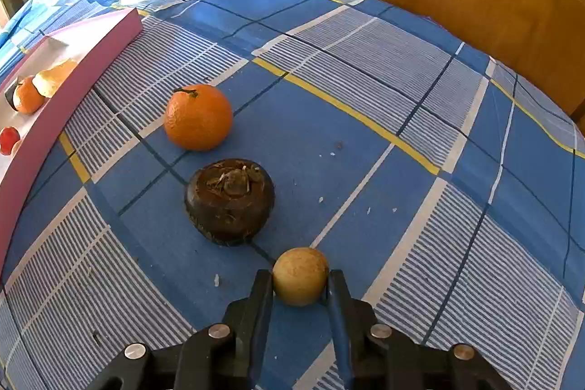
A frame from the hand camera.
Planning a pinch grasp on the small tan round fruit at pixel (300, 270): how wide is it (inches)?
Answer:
around 0.9 inches
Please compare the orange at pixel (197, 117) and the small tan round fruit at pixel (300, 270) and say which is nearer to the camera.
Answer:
the small tan round fruit
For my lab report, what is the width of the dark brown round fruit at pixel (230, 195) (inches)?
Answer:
around 1.7 inches
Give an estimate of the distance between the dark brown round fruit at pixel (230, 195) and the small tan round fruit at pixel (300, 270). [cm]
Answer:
around 4.8 centimeters
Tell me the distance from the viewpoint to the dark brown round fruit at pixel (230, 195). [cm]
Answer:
around 12.7 centimeters
